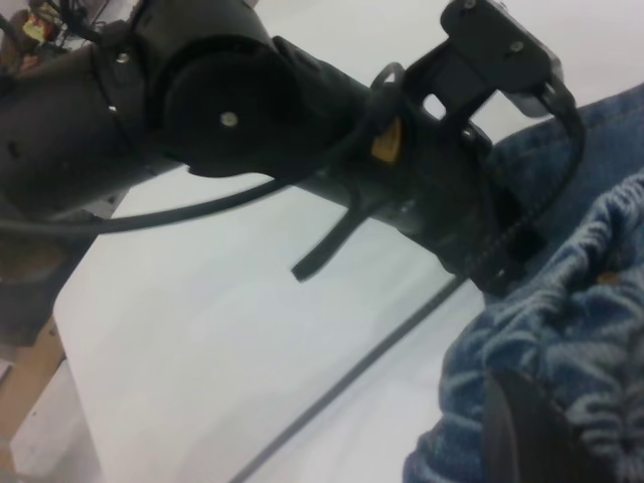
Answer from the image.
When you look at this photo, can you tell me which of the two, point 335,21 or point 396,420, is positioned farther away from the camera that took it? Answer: Point 335,21.
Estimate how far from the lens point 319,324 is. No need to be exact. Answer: About 52 cm.
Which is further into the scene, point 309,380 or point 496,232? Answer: Point 309,380.
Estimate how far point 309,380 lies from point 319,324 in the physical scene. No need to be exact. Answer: About 5 cm.
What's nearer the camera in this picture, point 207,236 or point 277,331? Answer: Point 277,331.
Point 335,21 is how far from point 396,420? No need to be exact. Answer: About 48 cm.
